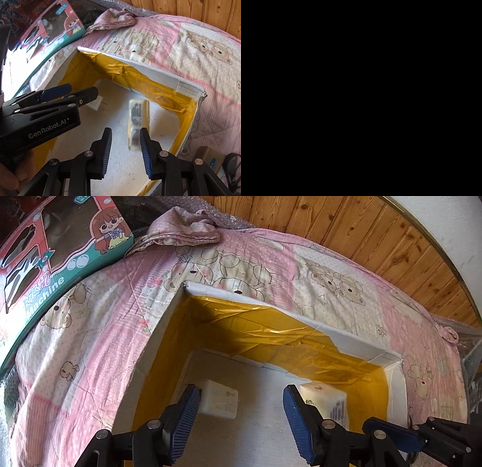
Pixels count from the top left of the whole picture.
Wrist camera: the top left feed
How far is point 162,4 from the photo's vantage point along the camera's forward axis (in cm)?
30.4

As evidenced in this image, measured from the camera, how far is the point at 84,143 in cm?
25.0

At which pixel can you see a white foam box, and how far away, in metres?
(164,77), 0.135 metres

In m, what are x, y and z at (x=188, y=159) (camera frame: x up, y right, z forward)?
(-0.115, 0.128, 0.175)

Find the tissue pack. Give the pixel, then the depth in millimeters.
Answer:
(138, 119), 162 millimeters

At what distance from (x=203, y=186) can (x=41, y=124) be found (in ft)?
0.372

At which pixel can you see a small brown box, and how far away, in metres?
(210,155), 0.130 metres

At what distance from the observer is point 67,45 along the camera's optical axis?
0.371m

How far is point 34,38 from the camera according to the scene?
0.394m

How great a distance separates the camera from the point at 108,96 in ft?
0.900

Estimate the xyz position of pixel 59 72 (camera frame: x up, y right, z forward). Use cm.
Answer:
(5.0, -11.8, 20.3)

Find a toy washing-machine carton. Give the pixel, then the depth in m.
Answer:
(53, 32), 0.369 m

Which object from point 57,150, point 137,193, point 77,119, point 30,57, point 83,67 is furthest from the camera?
point 30,57

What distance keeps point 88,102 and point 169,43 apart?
0.922ft

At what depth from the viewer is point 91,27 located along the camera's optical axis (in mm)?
352

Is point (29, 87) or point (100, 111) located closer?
point (100, 111)

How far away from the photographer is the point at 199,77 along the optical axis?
0.229 meters

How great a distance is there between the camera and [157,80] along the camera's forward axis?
0.151 meters

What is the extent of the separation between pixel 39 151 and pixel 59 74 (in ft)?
0.613

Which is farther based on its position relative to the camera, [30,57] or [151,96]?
[30,57]

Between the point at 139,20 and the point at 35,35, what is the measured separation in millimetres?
475
